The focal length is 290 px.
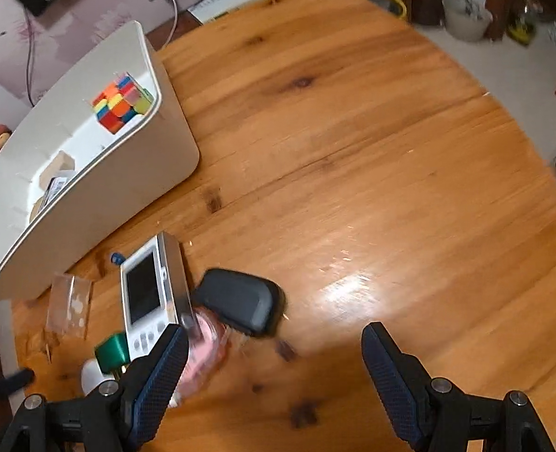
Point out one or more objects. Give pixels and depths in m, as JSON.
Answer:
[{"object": "bin", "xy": [92, 200], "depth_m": 0.198}, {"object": "black case", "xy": [241, 301], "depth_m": 0.174}, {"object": "wooden block", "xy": [58, 166], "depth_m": 0.291}, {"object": "pink packet", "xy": [206, 351], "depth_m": 0.175}]

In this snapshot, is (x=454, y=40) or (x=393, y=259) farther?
(x=454, y=40)

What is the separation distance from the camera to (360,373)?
6.41 inches

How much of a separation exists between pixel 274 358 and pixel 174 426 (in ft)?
0.338

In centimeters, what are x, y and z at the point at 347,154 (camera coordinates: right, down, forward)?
(5.4, -5.6, 21.8)

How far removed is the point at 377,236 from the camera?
7.49 inches

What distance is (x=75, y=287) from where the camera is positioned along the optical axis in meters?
0.238

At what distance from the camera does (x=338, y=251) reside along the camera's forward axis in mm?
194

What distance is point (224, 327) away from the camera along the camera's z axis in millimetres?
190

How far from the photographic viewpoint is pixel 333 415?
157 millimetres

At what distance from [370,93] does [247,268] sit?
18.5cm

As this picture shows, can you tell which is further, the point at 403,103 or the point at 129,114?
the point at 129,114

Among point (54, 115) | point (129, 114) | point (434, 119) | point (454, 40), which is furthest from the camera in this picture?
point (454, 40)

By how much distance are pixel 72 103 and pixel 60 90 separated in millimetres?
30

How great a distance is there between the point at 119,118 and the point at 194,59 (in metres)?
0.133

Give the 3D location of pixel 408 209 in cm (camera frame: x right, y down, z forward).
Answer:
(9.2, -1.3, 19.1)

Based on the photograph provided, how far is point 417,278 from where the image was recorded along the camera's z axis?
0.174 meters

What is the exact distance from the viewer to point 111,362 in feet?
0.552
